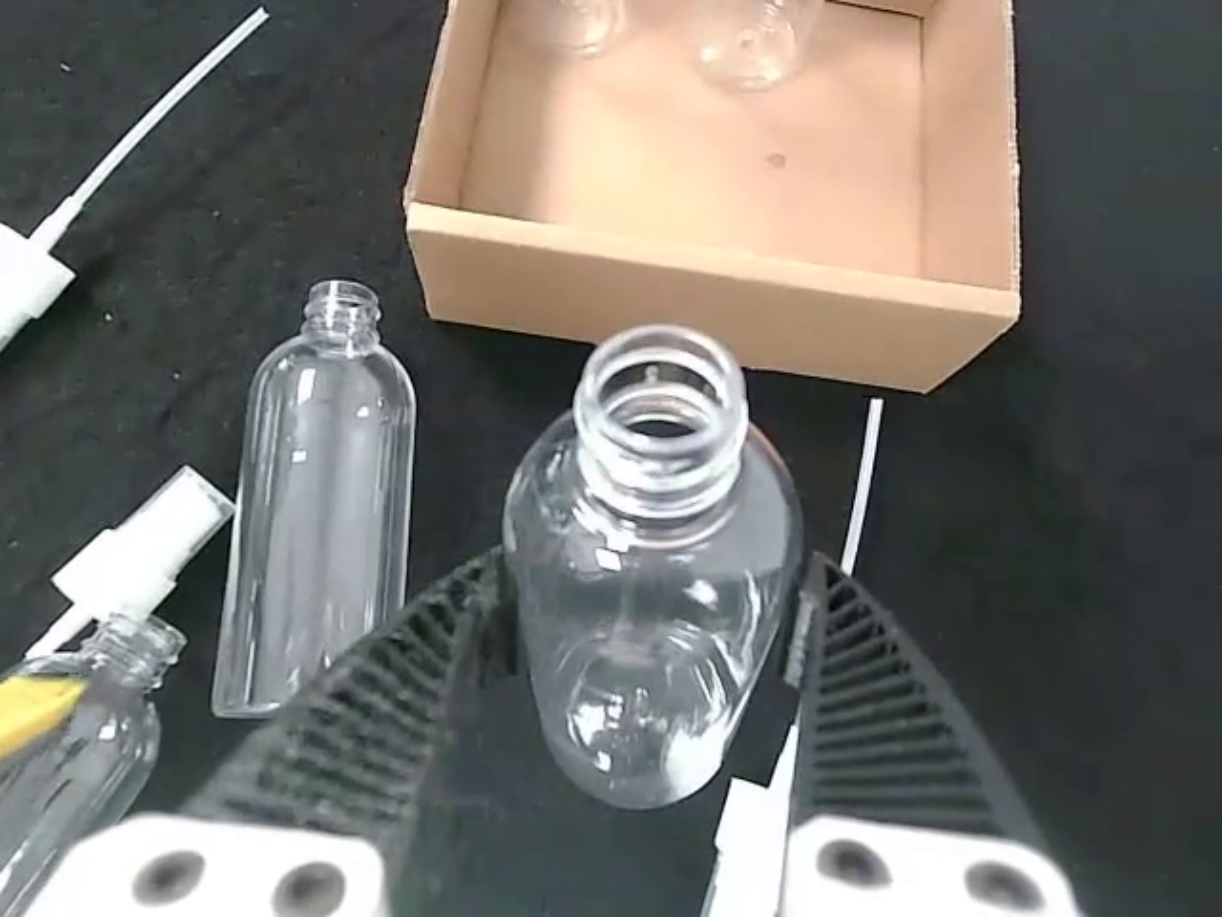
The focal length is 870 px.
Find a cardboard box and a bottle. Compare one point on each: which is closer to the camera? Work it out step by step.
Cardboard box: at (821, 220), depth ≈ 26.1 cm
Bottle: at (655, 516), depth ≈ 11.0 cm
Compare the depths: 11.0 < 26.1
Closer: bottle
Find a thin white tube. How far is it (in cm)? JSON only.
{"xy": [62, 218], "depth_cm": 24.5}
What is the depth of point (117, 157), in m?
0.255
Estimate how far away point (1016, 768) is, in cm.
22.7
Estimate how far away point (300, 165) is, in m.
0.262
